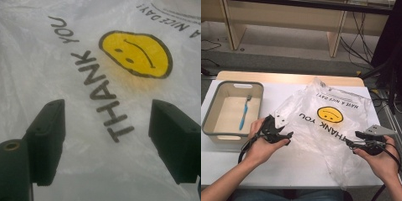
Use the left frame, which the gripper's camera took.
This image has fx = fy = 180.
**Question:** What's the camera depth reading for the lettering located at (103, 96)? Answer in a sentence.
**Answer:** The lettering located at (103, 96) sits about 23.0 centimetres away.

**Question:** Can you tell how far the spot at (126, 62) is from the camera? Answer in a sentence.
**Answer:** I'd say 26.0 centimetres.

**Question:** Does the spot at (141, 190) or the spot at (5, 34) sit farther from the camera? Answer in a sentence.
**Answer:** The spot at (5, 34) is more distant.

**Question:** What's the spatial distance between the spot at (126, 62) and the lettering located at (103, 96)? Tell me briefly.
**Answer:** Roughly 6.6 centimetres.

**Question:** i need the depth for the spot at (92, 27)
Tell me briefly.
**Answer:** Close to 30.7 centimetres.

**Question:** Tell which is farther away: the spot at (12, 174) or the spot at (140, 59). Answer in a sentence.
**Answer:** The spot at (140, 59) is deeper.

**Question:** Check whether the distance from the camera to the spot at (66, 37) is below 60 centimetres. Reply YES or NO.
**Answer:** YES

